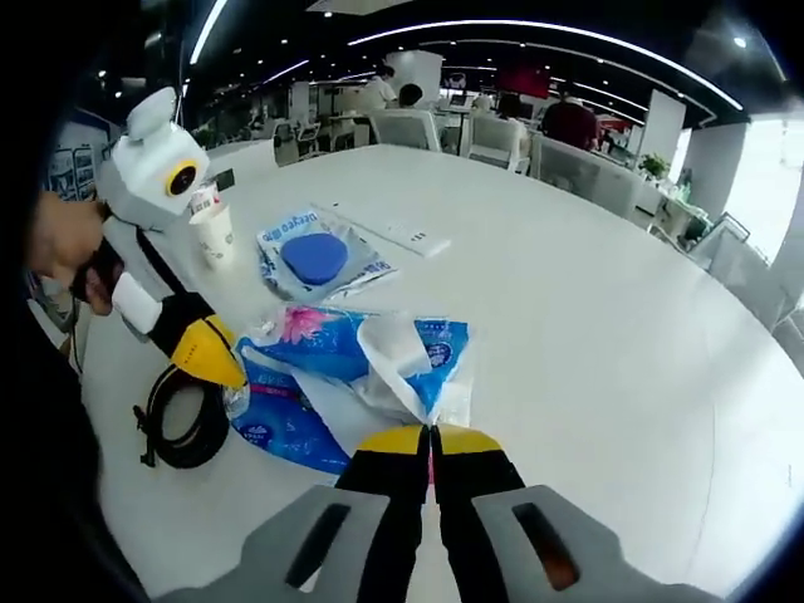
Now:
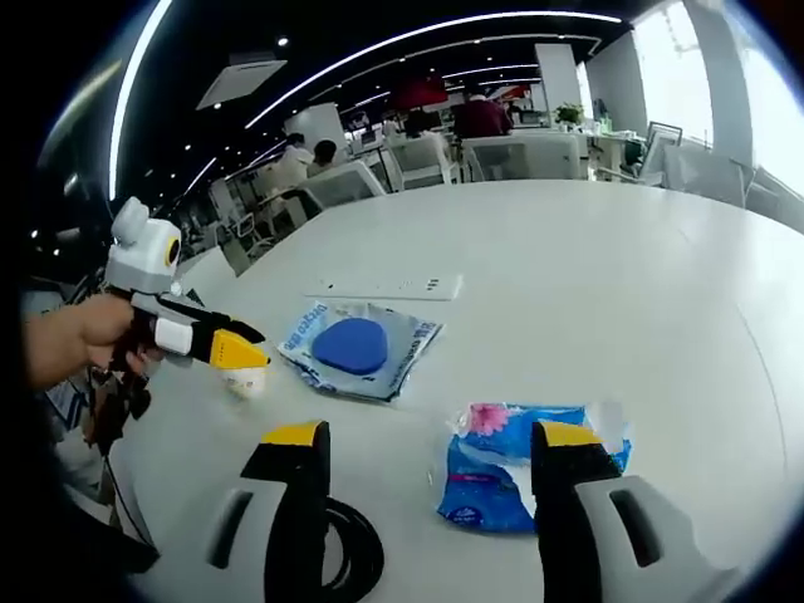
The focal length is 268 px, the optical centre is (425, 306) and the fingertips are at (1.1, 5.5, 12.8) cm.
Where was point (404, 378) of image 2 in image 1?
[329, 298]
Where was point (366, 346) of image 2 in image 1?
[323, 261]
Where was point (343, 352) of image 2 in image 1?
[302, 258]
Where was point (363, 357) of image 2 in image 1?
[315, 269]
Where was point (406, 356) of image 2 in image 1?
[346, 281]
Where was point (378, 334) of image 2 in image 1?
[340, 256]
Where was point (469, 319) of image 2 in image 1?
[427, 278]
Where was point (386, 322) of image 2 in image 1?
[353, 248]
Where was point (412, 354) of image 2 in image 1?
[350, 282]
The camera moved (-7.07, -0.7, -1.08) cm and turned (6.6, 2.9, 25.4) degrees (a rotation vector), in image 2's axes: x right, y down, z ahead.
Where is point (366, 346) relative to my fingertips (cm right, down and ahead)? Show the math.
In image 1: (323, 261)
Lens distortion: too large to triangulate
Depth: about 30.2 cm
Right of the camera: about -6.9 cm
Down from the camera: about 4.5 cm
Offset = (right, down, depth) - fingertips = (-6.9, 4.5, 30.2) - (1.1, 5.5, 12.8) = (-8.0, -1.0, 17.4) cm
Would the fingertips close on that exact spot? no
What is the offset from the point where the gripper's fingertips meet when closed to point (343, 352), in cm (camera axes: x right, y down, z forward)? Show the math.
In image 1: (302, 258)
Lens distortion: too large to triangulate
Depth: about 30.3 cm
Right of the camera: about -9.8 cm
Down from the camera: about 5.4 cm
Offset = (right, down, depth) - fingertips = (-9.8, 5.4, 30.3) - (1.1, 5.5, 12.8) = (-10.9, -0.1, 17.5) cm
Would the fingertips close on that exact spot? no
